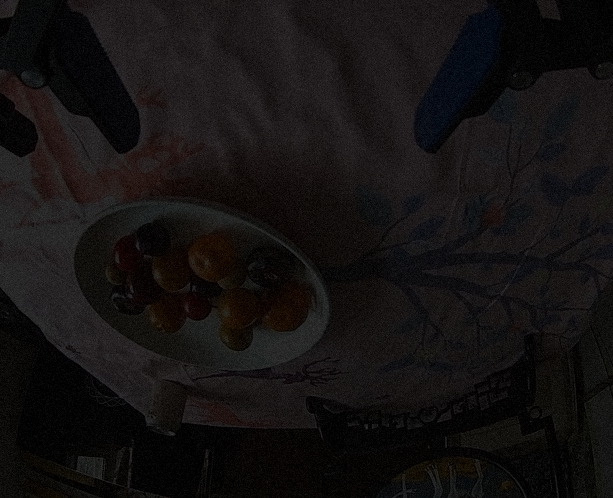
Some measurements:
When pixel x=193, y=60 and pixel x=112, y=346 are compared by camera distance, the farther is pixel x=112, y=346.
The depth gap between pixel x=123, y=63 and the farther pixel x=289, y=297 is 121 mm.
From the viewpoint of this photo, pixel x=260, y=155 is 234 mm away.
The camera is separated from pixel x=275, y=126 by 218 mm.
